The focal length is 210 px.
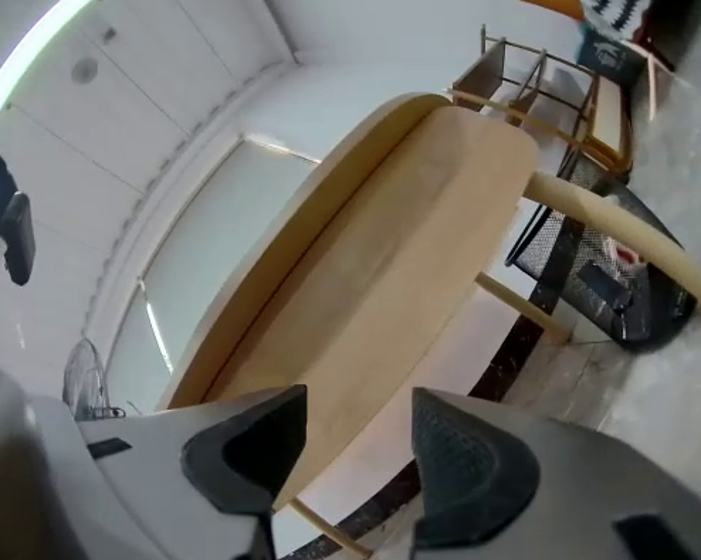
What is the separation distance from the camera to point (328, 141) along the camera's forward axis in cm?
120.6

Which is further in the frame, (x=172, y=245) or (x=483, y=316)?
(x=172, y=245)

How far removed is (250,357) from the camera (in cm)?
16.0

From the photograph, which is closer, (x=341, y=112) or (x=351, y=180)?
(x=351, y=180)

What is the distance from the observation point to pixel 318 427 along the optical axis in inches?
5.34

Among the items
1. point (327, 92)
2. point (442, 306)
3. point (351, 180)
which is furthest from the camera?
point (327, 92)

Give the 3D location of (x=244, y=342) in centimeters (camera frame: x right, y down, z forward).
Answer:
(-8.9, 5.2, 16.5)

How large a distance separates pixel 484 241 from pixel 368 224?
3.44 inches

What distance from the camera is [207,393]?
14.3cm

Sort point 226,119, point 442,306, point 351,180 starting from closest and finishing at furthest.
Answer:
point 442,306 → point 351,180 → point 226,119

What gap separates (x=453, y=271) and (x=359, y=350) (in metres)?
0.085

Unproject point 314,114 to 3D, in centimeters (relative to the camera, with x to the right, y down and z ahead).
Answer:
(-26.9, -120.6, 132.3)

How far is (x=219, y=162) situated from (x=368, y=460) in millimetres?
2699

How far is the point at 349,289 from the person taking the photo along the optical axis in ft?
0.503

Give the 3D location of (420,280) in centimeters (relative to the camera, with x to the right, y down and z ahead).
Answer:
(4.8, 0.0, 14.3)

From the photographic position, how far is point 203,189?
74.56 inches

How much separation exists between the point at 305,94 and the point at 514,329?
222.5cm

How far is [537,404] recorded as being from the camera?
1.260 feet

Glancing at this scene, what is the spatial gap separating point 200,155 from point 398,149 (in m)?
2.541

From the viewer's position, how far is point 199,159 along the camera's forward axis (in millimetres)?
1786

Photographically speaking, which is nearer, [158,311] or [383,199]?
[383,199]

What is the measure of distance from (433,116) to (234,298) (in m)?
0.241

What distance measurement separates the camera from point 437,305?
137 millimetres
